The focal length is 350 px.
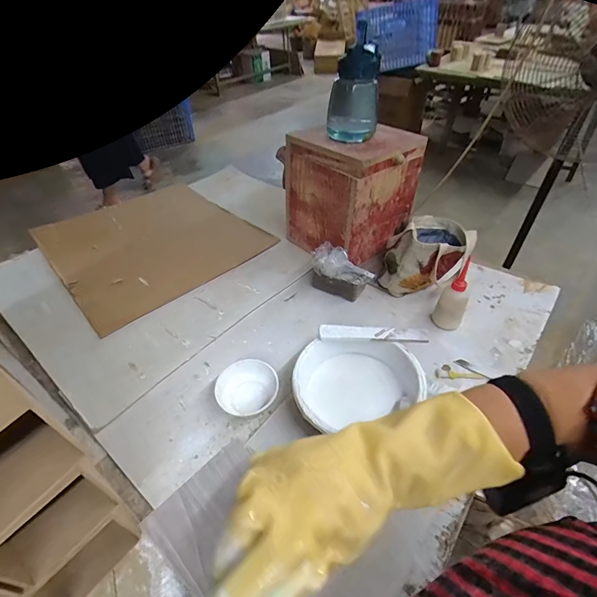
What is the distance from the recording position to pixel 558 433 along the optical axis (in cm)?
27.9

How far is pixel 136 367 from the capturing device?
736 mm

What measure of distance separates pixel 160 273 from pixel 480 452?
87.1 centimetres

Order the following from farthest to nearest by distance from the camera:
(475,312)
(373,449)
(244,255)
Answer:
(244,255)
(475,312)
(373,449)

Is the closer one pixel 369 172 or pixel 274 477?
pixel 274 477

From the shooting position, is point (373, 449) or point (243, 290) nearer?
point (373, 449)

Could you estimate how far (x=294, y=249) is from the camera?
101.1cm

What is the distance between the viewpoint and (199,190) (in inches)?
54.22

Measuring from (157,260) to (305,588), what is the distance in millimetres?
870

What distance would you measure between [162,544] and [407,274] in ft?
2.33

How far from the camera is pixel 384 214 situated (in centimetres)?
89.8

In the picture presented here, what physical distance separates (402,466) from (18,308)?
973 millimetres

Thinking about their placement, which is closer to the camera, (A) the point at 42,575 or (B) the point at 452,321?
(A) the point at 42,575

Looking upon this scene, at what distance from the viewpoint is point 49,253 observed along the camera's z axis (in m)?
1.11

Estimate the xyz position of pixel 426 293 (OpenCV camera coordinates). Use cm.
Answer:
(32.9, -1.2, 91.0)

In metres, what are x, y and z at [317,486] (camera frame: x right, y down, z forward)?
(0.013, 0.130, 0.244)

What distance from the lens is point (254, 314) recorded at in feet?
2.78

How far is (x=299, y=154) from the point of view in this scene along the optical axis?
2.847ft

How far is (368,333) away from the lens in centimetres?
66.6

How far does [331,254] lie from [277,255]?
207 mm

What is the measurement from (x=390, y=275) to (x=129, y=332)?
2.061 feet

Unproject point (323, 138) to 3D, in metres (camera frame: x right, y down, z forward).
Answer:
(0.059, -0.377, 0.833)

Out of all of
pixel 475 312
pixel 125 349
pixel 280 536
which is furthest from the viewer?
pixel 475 312
